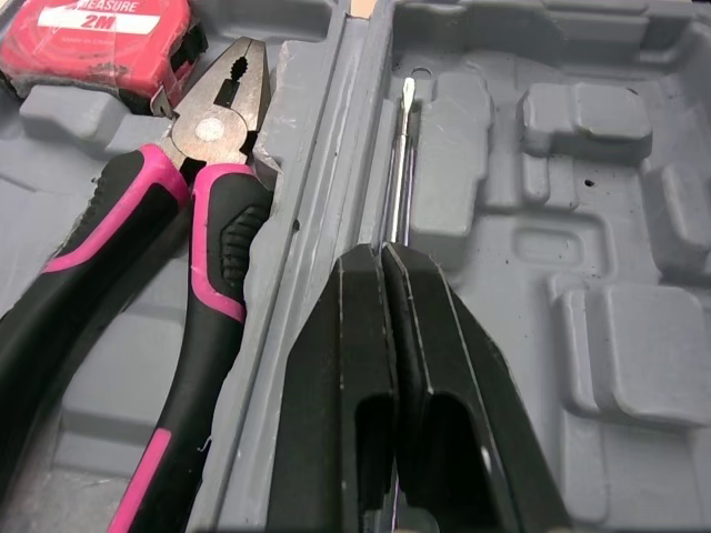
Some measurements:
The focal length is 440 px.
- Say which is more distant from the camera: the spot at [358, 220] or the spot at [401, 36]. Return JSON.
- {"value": "spot at [401, 36]"}
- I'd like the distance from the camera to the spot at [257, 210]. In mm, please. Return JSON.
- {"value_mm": 111}
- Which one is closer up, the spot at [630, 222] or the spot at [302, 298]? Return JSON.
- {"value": "spot at [302, 298]"}
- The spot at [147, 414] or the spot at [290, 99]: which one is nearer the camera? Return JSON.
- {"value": "spot at [147, 414]"}
